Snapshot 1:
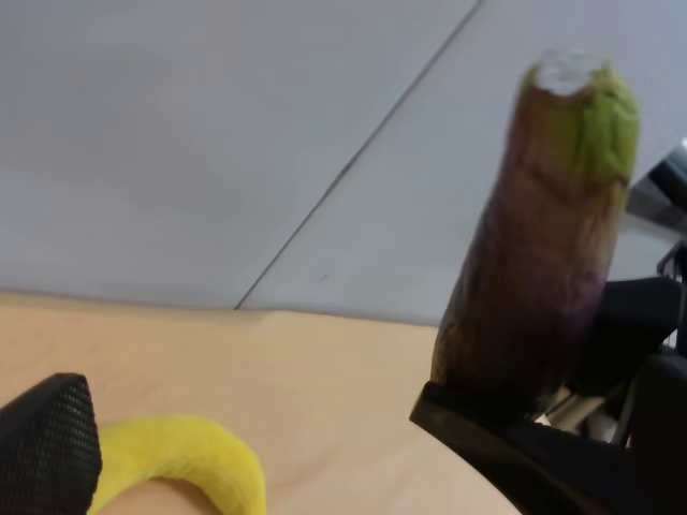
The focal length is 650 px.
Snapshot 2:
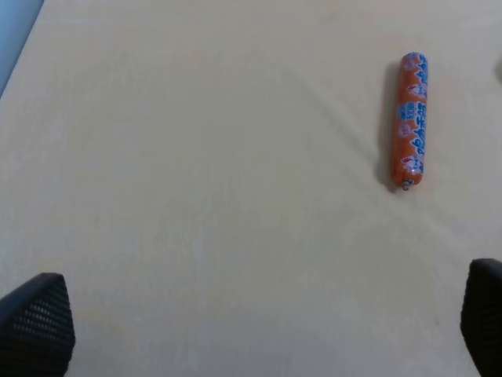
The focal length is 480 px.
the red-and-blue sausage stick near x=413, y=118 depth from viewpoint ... 43.6 centimeters.
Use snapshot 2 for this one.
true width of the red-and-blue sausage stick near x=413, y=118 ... 2.7 centimeters.
